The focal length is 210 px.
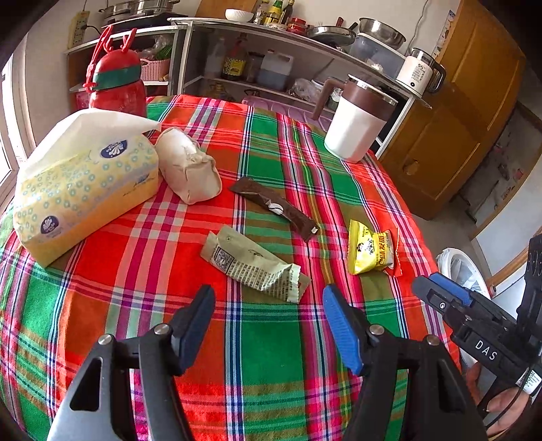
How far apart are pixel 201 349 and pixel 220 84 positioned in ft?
4.06

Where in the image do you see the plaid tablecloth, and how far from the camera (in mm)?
(264,356), 120 mm

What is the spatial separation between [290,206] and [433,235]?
170.0 centimetres

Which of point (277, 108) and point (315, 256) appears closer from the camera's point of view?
point (315, 256)

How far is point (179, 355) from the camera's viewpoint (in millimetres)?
63

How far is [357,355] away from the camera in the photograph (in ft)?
0.21

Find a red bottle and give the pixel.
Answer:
(117, 85)

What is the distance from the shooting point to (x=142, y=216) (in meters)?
0.15

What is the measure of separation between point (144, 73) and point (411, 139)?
139.5 cm

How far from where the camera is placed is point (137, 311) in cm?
11.1

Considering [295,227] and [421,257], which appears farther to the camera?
[421,257]

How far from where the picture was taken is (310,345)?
0.13 metres

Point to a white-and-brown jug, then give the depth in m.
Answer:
[356,122], 0.259 m

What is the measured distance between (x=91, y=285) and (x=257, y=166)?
208 mm

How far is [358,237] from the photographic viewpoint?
0.616ft

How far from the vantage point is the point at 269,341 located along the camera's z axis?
0.13 metres

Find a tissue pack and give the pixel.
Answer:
(85, 187)

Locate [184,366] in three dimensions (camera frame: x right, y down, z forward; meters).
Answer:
(-0.031, 0.050, 0.062)

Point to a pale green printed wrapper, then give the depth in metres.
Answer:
(254, 265), 0.145 metres

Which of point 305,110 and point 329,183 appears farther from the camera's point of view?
point 305,110

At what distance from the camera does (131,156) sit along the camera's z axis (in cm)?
12.5

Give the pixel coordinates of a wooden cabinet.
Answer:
[457,119]

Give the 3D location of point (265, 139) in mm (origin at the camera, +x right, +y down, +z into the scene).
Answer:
(-4, -136, 282)
